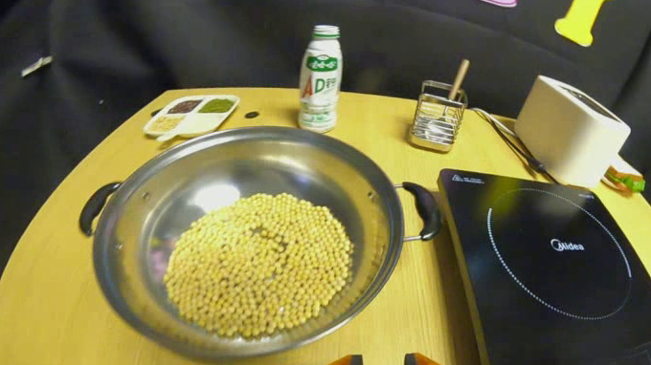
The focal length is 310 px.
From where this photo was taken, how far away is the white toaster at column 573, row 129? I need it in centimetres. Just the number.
36.9
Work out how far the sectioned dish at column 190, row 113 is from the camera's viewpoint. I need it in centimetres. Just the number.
52.6
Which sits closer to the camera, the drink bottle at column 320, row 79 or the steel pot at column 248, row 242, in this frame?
steel pot
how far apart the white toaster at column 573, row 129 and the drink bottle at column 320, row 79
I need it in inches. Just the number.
16.4
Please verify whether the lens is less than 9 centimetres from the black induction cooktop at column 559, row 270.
no
